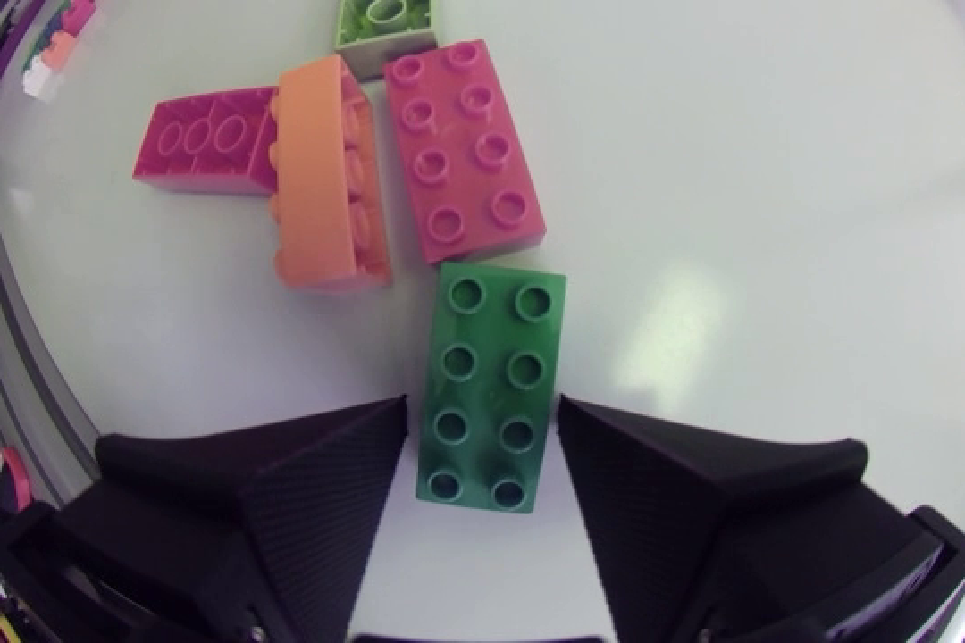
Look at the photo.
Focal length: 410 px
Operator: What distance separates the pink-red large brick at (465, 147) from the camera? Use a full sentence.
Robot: The pink-red large brick at (465, 147) appears at a camera distance of 3.9 inches.
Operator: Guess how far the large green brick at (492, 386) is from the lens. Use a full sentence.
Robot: The camera is separated from the large green brick at (492, 386) by 4.0 inches.
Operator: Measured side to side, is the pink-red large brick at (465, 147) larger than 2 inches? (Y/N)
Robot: N.
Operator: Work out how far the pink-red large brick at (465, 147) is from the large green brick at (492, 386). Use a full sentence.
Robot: As the crow flies, the pink-red large brick at (465, 147) to the large green brick at (492, 386) is 2.4 inches.
